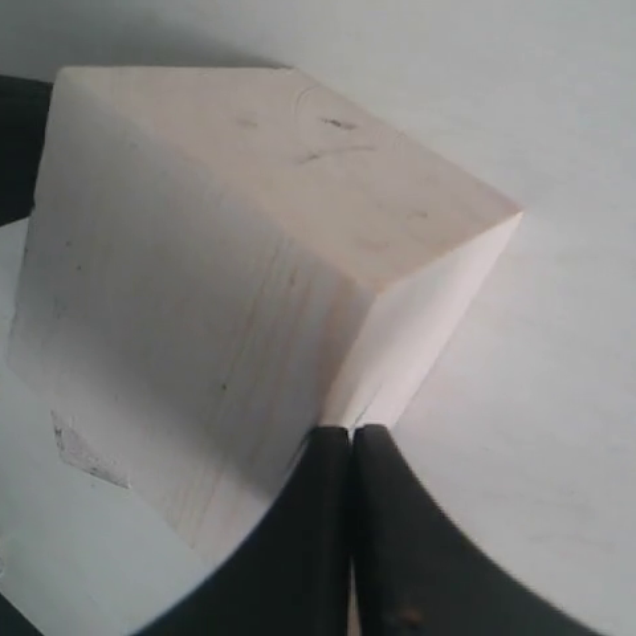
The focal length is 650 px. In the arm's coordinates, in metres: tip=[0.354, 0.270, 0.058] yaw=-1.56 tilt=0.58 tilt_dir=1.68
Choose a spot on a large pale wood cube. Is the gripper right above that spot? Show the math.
Large pale wood cube: at (255, 265)
Spot straight below the gripper: (495, 326)
Gap right in the picture ≈ -0.018 m
Gap up in the picture ≈ 0.038 m
Picture right, in the arm's axes = (cos(yaw), sin(yaw)) = (cos(-1.56), sin(-1.56)) = (0.011, -1.000)
Picture up, in the arm's axes = (-sin(yaw), cos(yaw)) = (1.000, 0.011)
Move = gap right × picture right + gap up × picture up = -0.018 × (0.011, -1.000) + 0.038 × (1.000, 0.011) = (0.038, 0.018) m
Target = tip + move = (0.354, 0.270) + (0.038, 0.018) = (0.392, 0.288) m
Distance to move = √(0.038² + 0.018²) = 0.042 m
Lined up (within 0.02 m)? 0.042 ≥ 0.02, so no
